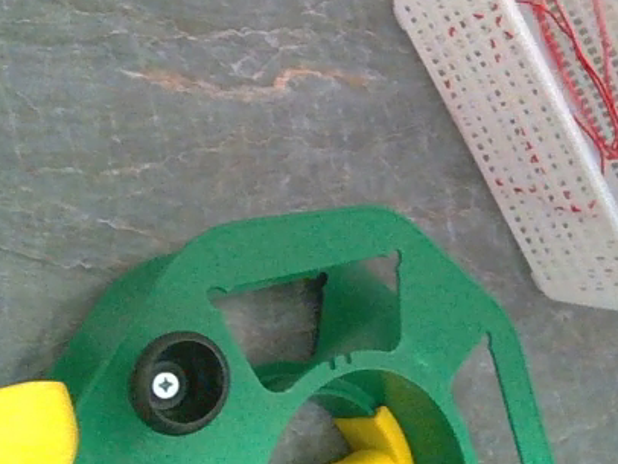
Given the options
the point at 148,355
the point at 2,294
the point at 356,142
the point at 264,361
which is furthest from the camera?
the point at 356,142

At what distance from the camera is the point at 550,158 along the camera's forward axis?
15.18 inches

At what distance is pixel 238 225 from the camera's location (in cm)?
23.9

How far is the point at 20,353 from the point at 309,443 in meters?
0.15

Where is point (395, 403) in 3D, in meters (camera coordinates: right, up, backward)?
(0.043, -0.084, -0.298)

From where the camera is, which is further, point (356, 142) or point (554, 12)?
point (554, 12)

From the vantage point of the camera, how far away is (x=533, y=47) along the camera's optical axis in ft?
1.15

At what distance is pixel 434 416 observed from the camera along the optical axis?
0.29 m

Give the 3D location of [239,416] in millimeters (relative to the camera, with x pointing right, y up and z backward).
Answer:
(-24, -65, -221)

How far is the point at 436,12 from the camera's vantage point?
40.5 cm

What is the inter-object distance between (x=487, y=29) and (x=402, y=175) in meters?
0.11

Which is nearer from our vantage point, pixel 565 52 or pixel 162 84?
pixel 162 84

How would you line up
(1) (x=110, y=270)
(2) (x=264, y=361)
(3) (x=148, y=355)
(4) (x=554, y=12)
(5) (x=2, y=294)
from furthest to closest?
(4) (x=554, y=12), (2) (x=264, y=361), (1) (x=110, y=270), (5) (x=2, y=294), (3) (x=148, y=355)

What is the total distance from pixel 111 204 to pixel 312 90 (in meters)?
0.15

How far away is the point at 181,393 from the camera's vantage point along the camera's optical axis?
0.662 feet

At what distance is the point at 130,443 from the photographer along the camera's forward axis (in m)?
0.20

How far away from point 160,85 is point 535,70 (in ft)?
0.72

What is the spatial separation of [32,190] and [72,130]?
0.114 ft

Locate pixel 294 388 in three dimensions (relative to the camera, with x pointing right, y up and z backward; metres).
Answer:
(-0.005, -0.061, -0.239)

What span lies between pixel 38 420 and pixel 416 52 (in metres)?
0.42

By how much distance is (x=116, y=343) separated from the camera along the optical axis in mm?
204

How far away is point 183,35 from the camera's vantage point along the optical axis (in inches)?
12.94

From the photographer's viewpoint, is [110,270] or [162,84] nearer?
[110,270]
